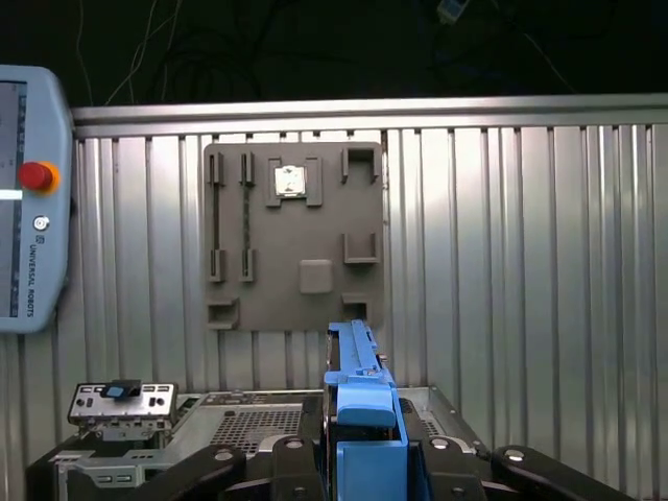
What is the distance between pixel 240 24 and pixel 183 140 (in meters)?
1.03

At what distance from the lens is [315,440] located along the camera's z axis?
0.388ft

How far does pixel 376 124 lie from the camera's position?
0.49m

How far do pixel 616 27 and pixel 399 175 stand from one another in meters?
1.32

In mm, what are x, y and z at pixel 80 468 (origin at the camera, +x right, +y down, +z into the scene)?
(-196, 164, 316)

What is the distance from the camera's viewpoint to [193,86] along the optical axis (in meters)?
1.32

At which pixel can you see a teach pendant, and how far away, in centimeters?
(31, 199), 44.9 centimeters

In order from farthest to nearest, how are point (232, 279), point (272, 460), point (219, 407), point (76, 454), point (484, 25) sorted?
point (484, 25) → point (232, 279) → point (219, 407) → point (76, 454) → point (272, 460)

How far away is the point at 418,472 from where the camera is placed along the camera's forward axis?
0.373 ft

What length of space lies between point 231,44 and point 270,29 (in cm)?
13.6

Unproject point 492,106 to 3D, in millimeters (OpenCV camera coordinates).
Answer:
(187, -176, 485)

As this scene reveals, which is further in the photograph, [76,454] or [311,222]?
[311,222]

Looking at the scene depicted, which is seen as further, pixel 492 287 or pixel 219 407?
pixel 492 287

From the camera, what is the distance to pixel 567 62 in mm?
1313

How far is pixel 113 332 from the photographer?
0.49 metres

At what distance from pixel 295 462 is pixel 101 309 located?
471mm

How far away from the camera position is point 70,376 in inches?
19.26

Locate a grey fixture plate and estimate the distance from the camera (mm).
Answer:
(293, 235), 478 mm

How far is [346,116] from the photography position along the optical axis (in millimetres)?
491
